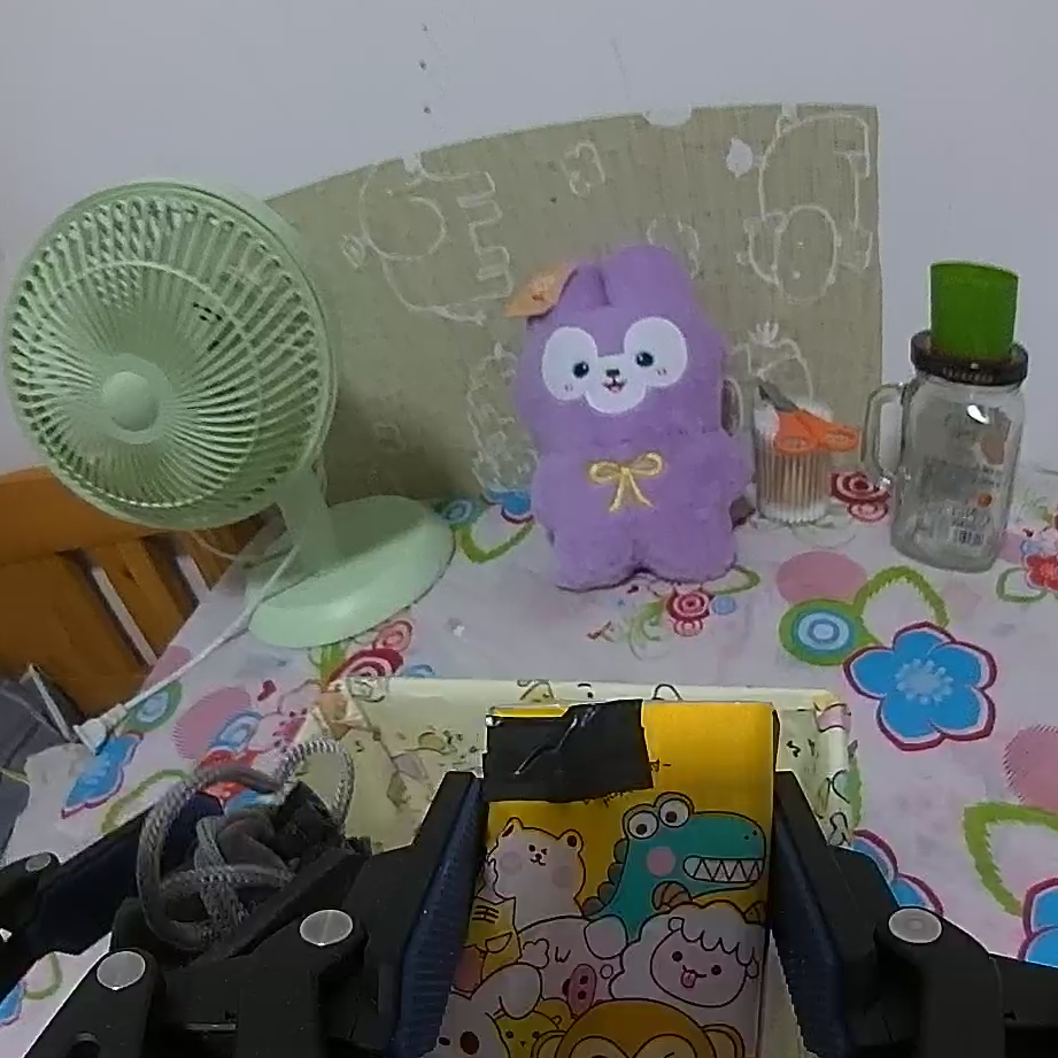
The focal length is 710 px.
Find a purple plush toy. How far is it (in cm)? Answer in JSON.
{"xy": [620, 372], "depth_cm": 40.9}
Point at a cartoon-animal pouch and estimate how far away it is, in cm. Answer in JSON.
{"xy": [601, 1014], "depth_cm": 8.9}
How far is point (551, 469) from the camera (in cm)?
43.2
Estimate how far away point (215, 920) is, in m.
0.104
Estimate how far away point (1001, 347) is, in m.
0.330
